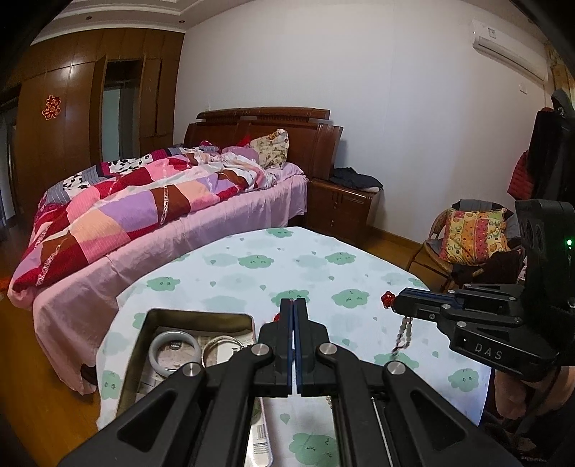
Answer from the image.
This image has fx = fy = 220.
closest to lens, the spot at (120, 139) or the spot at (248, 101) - the spot at (248, 101)
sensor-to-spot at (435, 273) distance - 3.7 feet
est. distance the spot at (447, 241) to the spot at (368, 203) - 2.2 feet
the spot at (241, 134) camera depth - 6.6 feet
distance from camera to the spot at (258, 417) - 0.6 feet
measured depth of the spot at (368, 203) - 5.0 feet
